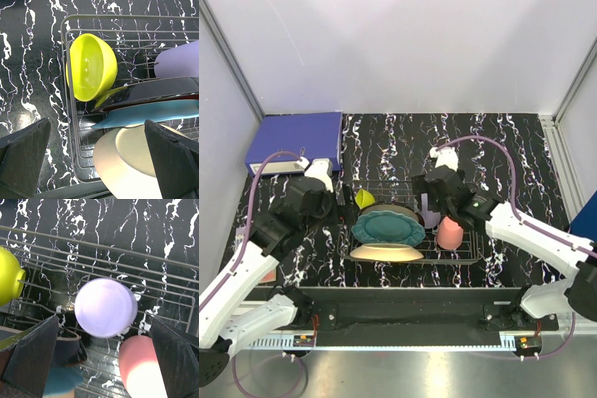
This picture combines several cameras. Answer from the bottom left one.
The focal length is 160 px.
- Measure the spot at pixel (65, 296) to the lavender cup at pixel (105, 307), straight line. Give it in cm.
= 18.1
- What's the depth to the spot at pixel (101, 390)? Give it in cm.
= 30.8
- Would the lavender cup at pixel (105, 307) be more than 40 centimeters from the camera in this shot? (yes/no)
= No
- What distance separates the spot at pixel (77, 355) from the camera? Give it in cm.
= 18.8
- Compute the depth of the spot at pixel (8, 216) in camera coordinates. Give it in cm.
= 36.2
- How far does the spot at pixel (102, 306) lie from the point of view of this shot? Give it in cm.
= 16.6
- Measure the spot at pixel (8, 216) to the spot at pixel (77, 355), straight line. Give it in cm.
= 34.9
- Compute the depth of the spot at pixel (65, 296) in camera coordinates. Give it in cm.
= 33.0
